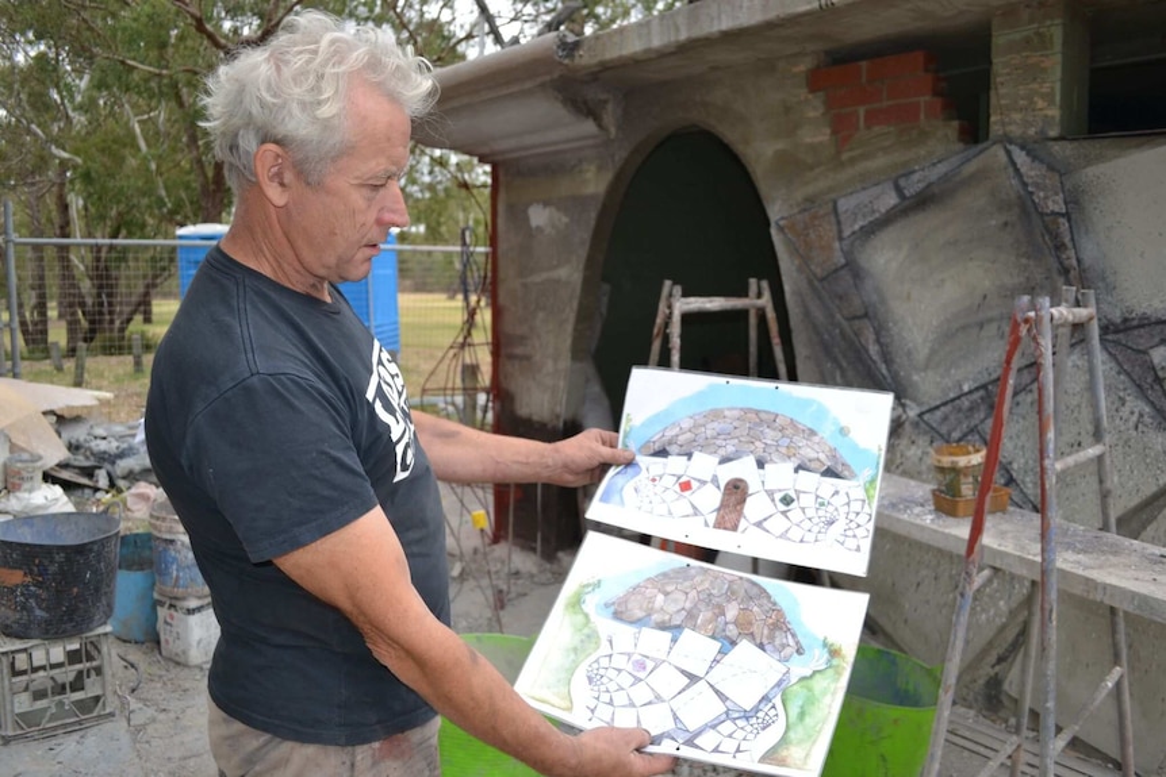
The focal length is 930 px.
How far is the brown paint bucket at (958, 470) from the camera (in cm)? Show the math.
Edges: (958, 442), (958, 498)
Actual span ≈ 16.6 cm
Span in pixels = 498 - 442 = 56 px
Depth = focal length · actual span / span in pixels = 930 · 16.6 / 56 = 275.7 cm
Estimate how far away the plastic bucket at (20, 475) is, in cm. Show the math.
Edges: (23, 451), (23, 492)
Actual span ≈ 23.1 cm
Span in pixels = 492 - 451 = 41 px
Depth = focal length · actual span / span in pixels = 930 · 23.1 / 41 = 524.0 cm
